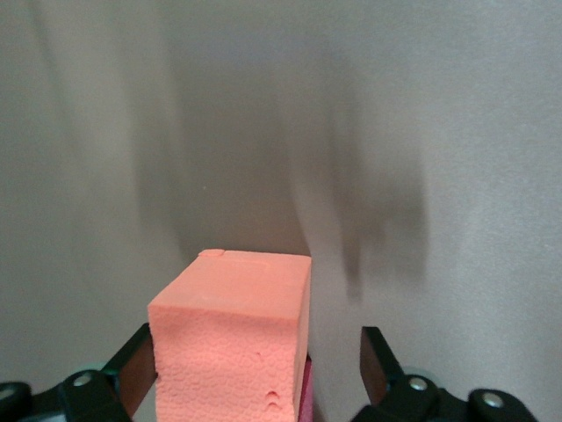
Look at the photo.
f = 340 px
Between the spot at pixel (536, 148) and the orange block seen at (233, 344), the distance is 0.141m.
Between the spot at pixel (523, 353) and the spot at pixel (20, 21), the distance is 0.327m.
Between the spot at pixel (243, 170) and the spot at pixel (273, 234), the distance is 0.037m.
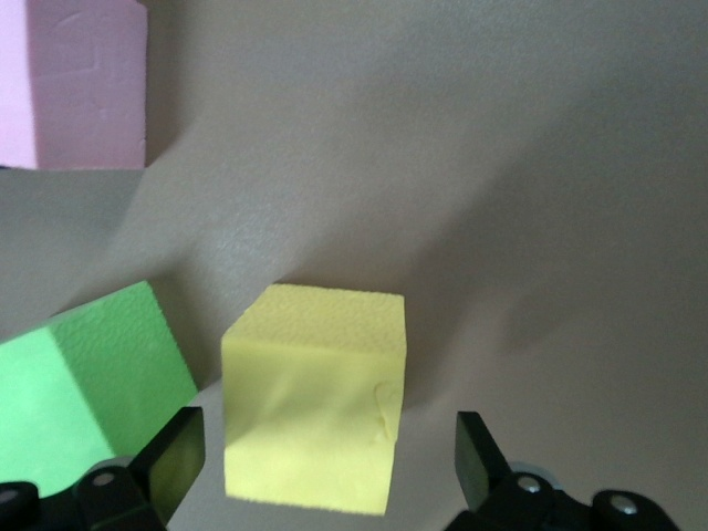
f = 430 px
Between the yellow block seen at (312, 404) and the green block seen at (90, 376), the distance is 0.082m.
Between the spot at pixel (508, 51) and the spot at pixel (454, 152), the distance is 0.042m.
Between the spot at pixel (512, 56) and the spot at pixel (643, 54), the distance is 0.049m.
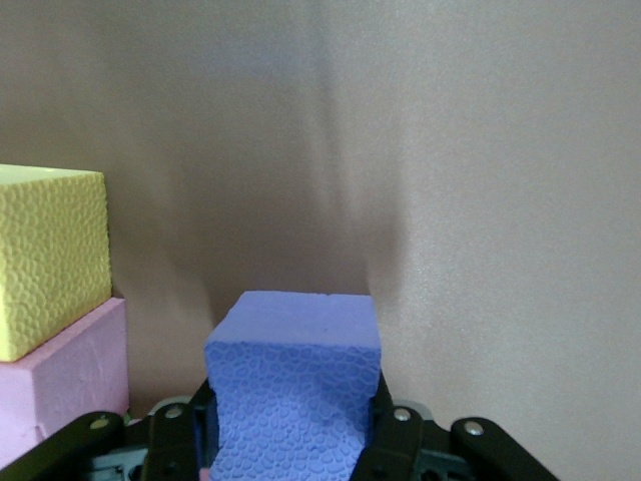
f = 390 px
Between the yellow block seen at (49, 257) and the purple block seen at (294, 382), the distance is 0.100m.
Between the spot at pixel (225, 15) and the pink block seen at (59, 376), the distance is 0.151m.
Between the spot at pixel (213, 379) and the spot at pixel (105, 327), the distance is 0.073m.
